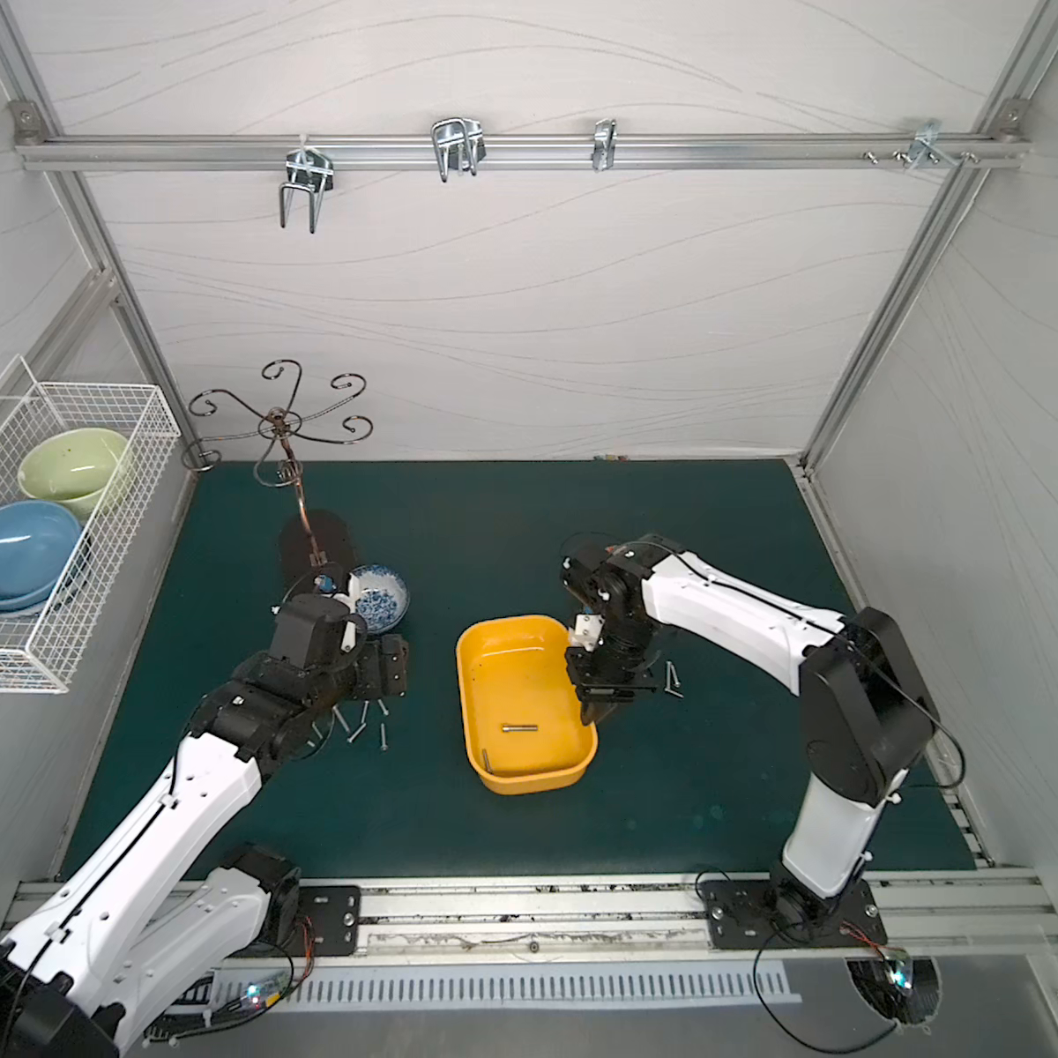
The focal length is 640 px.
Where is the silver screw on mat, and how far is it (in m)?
(363, 720), 0.909 m
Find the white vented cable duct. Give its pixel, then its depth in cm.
(657, 984), 71.7 cm
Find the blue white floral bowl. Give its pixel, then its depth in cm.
(383, 596), 102.8 cm
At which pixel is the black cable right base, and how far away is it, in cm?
(705, 870), 76.3 cm
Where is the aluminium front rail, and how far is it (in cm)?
(494, 917), 76.7 cm
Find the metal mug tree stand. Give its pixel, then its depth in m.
(282, 462), 0.928 m
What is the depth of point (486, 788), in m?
0.82
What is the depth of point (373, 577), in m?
1.02
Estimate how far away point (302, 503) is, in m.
0.94
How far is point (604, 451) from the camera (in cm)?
127.5
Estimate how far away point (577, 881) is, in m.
0.79
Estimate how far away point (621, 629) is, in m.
0.72
